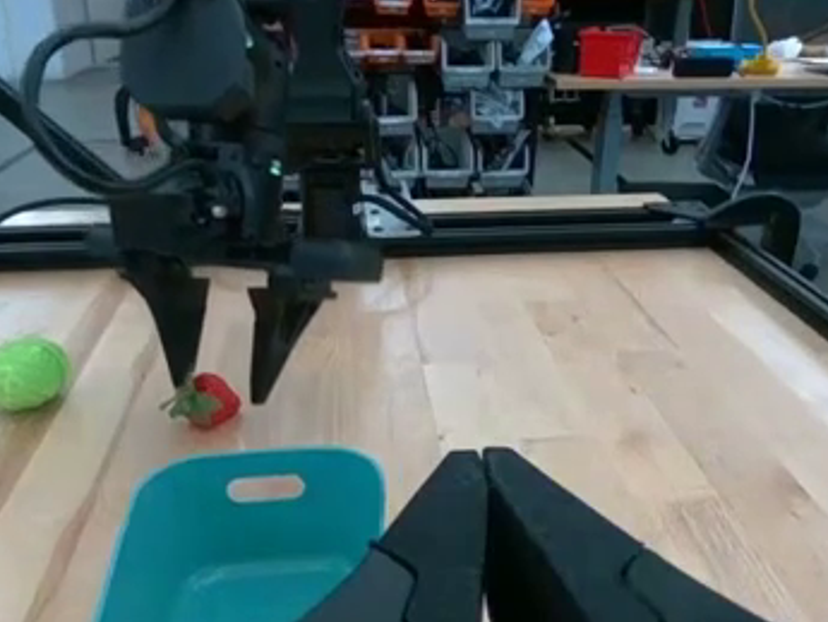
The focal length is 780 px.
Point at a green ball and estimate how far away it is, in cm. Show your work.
Pixel: (27, 366)
Opposite edges: (16, 339), (33, 407)
Span in the image = sqrt((33 - 16)**2 + (407 - 339)**2) = 70 px
Actual span ~ 4.4 cm
Depth = focal length * actual span / span in the image = 780 * 4.4 / 70 = 49.0 cm
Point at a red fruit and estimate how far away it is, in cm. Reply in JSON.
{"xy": [202, 402], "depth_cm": 46.5}
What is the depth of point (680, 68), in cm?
233.6
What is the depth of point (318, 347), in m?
0.572
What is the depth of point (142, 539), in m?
0.321
